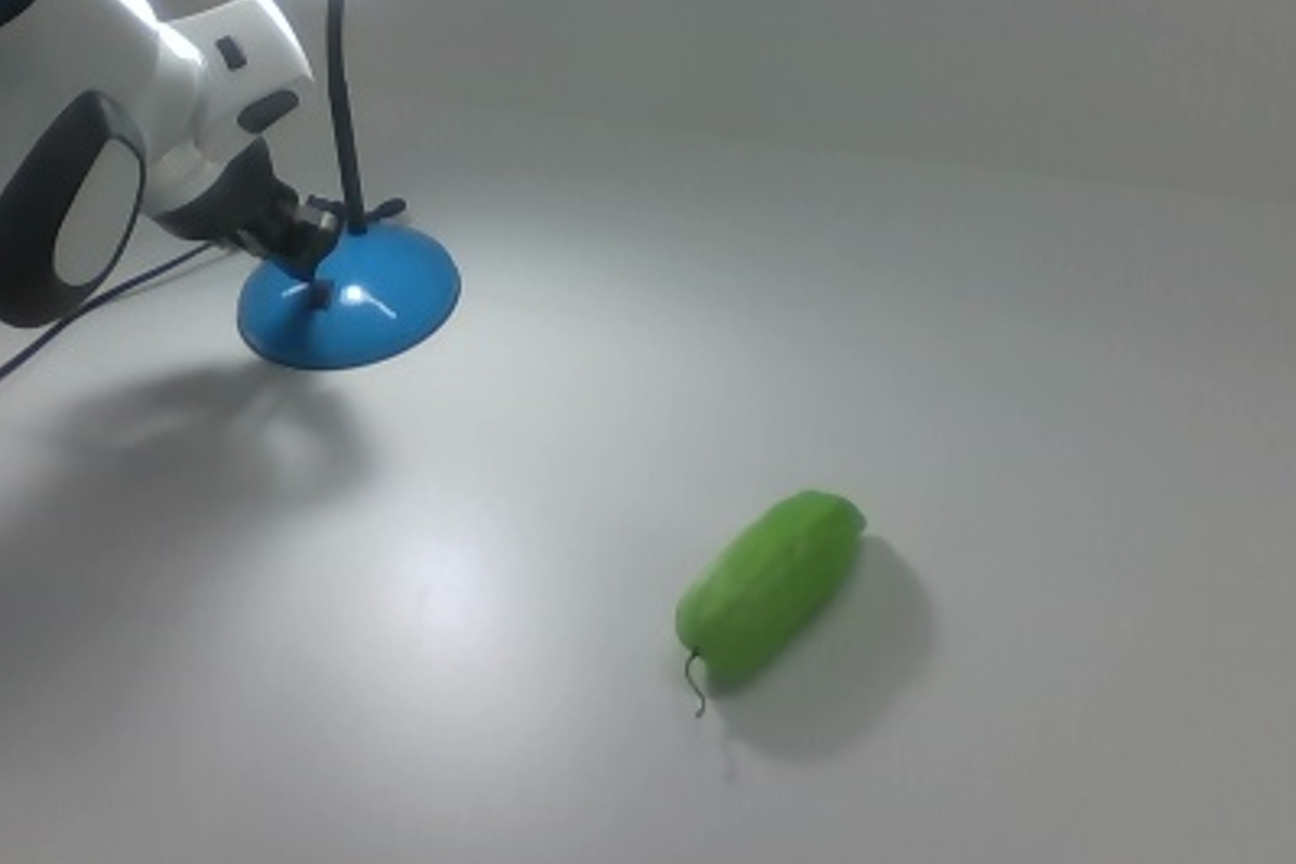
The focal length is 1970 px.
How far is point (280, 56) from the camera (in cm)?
99.4
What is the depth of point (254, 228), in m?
1.089
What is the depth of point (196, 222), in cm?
103.9
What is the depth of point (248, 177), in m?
1.041
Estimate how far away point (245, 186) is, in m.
1.041
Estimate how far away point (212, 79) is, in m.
0.988
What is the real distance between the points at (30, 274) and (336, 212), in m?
0.243
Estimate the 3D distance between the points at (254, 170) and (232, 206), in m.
0.023
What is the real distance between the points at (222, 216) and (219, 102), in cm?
8.3
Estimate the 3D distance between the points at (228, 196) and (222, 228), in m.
0.025
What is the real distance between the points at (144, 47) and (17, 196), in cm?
10.2
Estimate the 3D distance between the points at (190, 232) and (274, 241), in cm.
7.5
